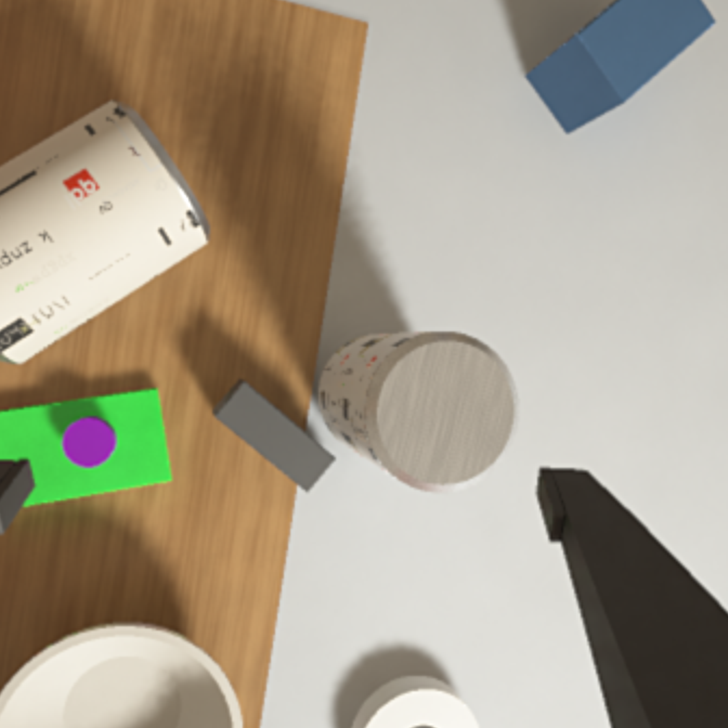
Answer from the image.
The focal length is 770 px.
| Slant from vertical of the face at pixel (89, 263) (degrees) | 55 deg |
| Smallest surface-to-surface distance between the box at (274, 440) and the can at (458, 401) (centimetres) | 0.8 cm |
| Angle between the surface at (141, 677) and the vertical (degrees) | 90 deg |
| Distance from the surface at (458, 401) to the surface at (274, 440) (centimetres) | 11.1 cm |
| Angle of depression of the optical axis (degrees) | 77 deg |
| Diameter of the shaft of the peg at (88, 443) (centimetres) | 2.4 cm |
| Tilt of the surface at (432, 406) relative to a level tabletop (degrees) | 0 deg |
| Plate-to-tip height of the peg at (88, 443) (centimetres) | 1.3 cm |
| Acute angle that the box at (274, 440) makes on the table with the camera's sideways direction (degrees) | 41 deg |
